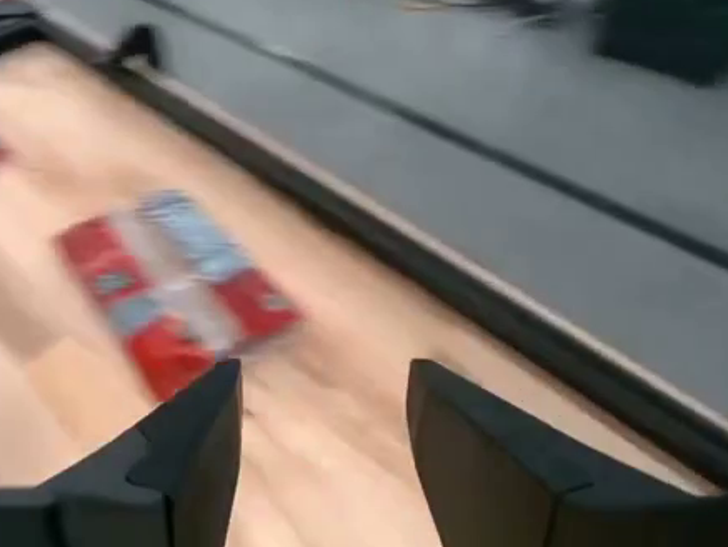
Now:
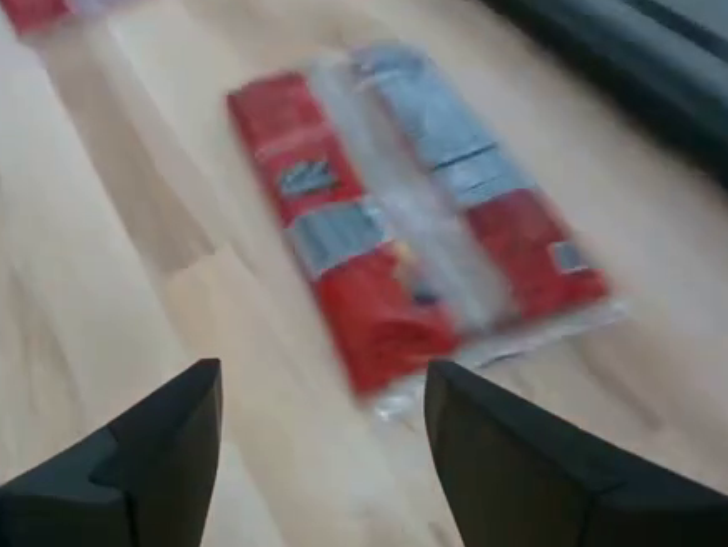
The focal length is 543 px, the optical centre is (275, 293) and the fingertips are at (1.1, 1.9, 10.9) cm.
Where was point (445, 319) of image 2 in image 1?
[203, 350]
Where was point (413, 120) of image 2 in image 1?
[180, 236]
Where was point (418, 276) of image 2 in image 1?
[186, 328]
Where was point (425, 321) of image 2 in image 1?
[192, 353]
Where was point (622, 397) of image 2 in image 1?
[311, 375]
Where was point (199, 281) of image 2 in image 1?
[50, 360]
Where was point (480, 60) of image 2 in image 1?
[222, 192]
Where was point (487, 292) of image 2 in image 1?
[228, 330]
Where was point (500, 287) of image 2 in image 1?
[236, 326]
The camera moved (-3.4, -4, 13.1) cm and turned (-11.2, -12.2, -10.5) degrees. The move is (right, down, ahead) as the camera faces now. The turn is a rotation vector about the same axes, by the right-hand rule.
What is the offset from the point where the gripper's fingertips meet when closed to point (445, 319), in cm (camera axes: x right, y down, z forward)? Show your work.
In image 1: (203, 350)
Lens distortion: small
Without the rotation = (203, 350) rotated by (11.2, 12.2, 10.5) degrees = (319, 240)
Disparity in x = 319 - 445 = -126 px
Pixels from centre = 319 - 275 = 44 px
Depth = (focal length * move right - pixels from centre * move ahead) / disparity = (543 * (-3.4) - 44 * 13.1) / (-126) = (-1846.2 - 576.4) / (-126) = -2422.6 / (-126) = 19.2 cm
Right of the camera = (x - centre x) * depth / focal length = (445 - 275) * 19.2 / 543 = 6.0 cm
Down from the camera = (y - centre y) * depth / focal length = (319 - 293) * 19.2 / 543 = 0.9 cm
Offset = (right, down, depth) - fingertips = (6.0, 0.9, 19.2) - (1.1, 1.9, 10.9) = (4.9, -1.0, 8.3) cm
Is that point where the fingertips would close? no
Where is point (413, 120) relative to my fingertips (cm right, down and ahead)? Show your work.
In image 1: (180, 236)
Lens distortion: small
Without the rotation = (180, 236) rotated by (11.2, 12.2, 10.5) degrees = (317, 120)
Disparity in x = 317 - 413 = -96 px
Pixels from centre = 317 - 275 = 42 px
Depth = (focal length * move right - pixels from centre * move ahead) / disparity = (543 * (-3.4) - 42 * 13.1) / (-96) = (-1846.2 - 550.2) / (-96) = -2396.4 / (-96) = 25.0 cm
Right of the camera = (x - centre x) * depth / focal length = (413 - 275) * 25.0 / 543 = 6.4 cm
Down from the camera = (y - centre y) * depth / focal length = (120 - 293) * 25.0 / 543 = -8.0 cm
Offset = (right, down, depth) - fingertips = (6.4, -8.0, 25.0) - (1.1, 1.9, 10.9) = (5.3, -9.9, 14.1) cm
Is that point where the fingertips would close? no
